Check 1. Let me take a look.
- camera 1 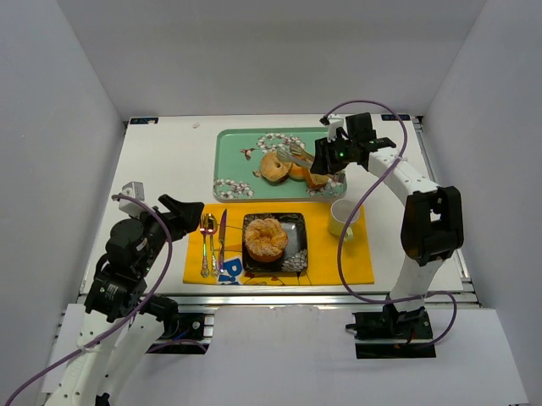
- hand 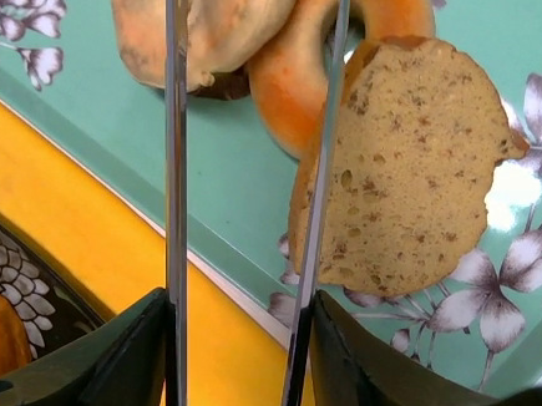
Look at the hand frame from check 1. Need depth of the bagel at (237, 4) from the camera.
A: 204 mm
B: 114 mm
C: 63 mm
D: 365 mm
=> A
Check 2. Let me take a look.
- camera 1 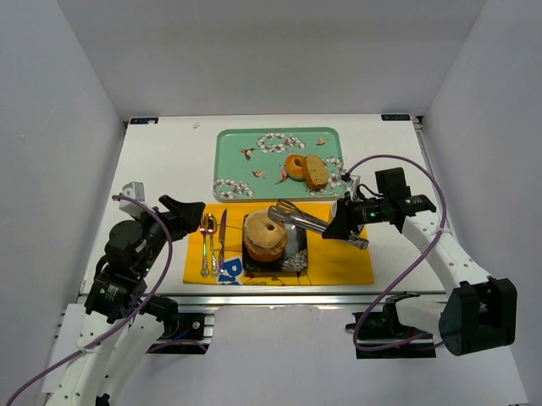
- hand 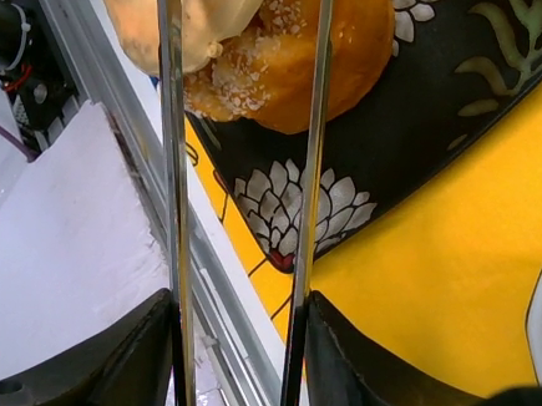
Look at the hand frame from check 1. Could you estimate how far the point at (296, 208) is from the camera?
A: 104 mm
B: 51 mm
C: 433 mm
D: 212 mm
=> D
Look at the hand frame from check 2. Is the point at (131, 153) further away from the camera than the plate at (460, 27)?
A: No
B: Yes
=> B
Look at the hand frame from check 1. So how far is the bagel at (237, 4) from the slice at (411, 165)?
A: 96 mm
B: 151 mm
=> A
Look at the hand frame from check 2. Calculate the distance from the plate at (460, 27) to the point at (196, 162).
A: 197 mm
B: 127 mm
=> A
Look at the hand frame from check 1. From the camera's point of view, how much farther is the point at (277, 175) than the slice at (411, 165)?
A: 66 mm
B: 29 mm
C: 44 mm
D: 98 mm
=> A
